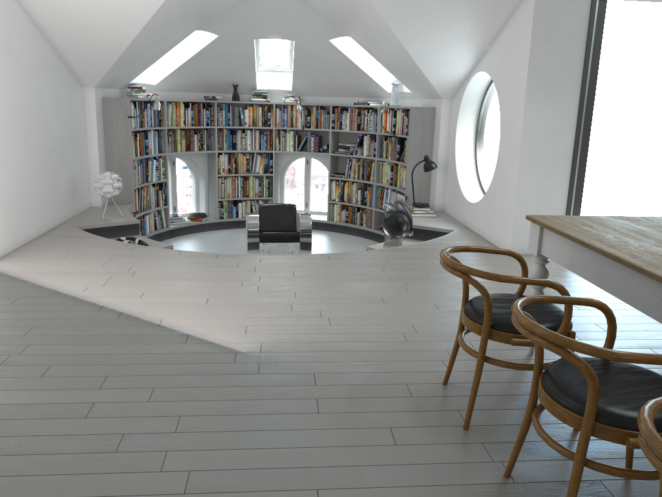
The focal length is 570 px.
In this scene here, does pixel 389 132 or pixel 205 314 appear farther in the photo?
pixel 389 132

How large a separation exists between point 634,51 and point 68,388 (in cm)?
2042

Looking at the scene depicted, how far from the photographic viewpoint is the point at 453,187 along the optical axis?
7307 mm

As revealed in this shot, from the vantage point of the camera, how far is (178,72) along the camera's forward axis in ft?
27.1

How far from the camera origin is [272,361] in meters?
3.10

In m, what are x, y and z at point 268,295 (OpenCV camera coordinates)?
(-0.45, 0.46, 4.16)

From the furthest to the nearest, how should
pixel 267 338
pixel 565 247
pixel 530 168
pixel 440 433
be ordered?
pixel 530 168
pixel 267 338
pixel 565 247
pixel 440 433

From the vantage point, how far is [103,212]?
22.8 ft

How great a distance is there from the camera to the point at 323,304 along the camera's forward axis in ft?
13.1

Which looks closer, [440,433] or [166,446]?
[166,446]

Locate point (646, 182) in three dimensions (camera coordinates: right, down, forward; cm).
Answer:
(463, -72, 842)

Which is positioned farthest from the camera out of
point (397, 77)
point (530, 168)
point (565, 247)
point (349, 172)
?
point (349, 172)

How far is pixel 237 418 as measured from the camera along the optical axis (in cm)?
253

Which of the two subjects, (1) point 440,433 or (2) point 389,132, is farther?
(2) point 389,132

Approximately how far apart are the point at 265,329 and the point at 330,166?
19.5 feet

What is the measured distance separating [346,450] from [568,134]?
4106 millimetres

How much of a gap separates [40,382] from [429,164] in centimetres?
544

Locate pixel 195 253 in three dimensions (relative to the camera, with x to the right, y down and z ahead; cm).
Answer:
(-124, 20, 523)

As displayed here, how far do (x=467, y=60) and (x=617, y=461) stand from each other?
4979 mm

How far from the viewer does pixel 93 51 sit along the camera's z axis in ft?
20.1

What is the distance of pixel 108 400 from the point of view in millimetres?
2647

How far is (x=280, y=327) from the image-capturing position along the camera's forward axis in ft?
11.7

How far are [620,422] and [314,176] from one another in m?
32.0
